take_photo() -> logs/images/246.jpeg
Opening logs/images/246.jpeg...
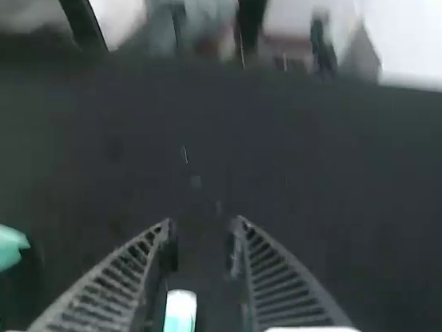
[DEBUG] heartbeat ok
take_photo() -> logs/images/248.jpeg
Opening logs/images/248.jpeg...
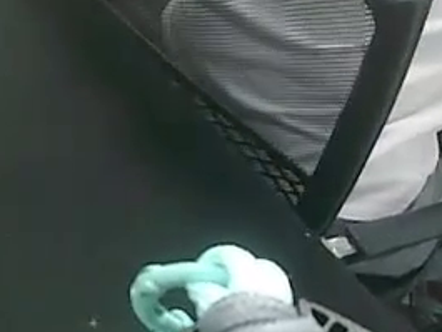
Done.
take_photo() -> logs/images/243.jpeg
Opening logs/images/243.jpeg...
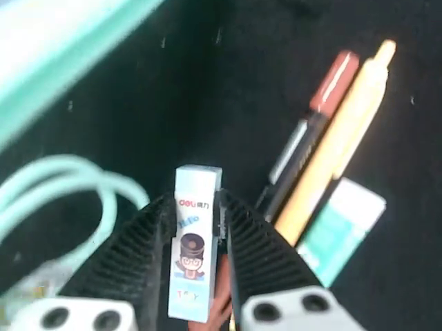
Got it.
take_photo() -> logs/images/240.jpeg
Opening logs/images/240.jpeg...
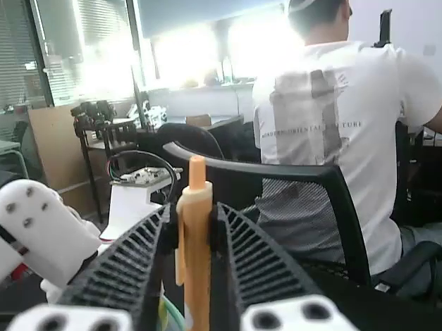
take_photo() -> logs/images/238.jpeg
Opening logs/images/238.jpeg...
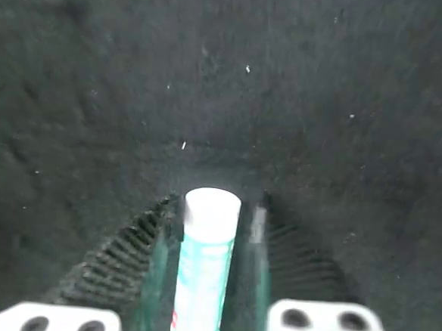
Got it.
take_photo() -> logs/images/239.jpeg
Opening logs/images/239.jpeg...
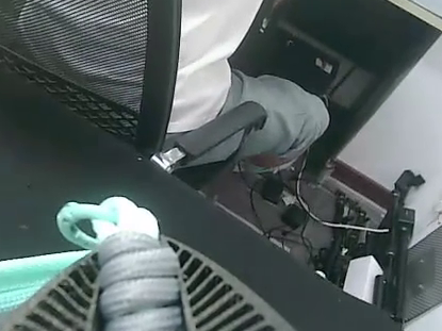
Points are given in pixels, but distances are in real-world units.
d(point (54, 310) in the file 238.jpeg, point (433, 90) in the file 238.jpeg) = 5.3 inches
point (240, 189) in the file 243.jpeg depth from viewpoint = 5.7 inches
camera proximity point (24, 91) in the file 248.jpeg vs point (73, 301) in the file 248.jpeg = Point (73, 301) in the file 248.jpeg
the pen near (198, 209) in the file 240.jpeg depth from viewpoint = 4.9 inches
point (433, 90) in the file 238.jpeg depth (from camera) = 4.9 inches
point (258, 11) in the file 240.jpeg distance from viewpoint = 92.2 inches
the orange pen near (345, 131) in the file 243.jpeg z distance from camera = 5.2 inches
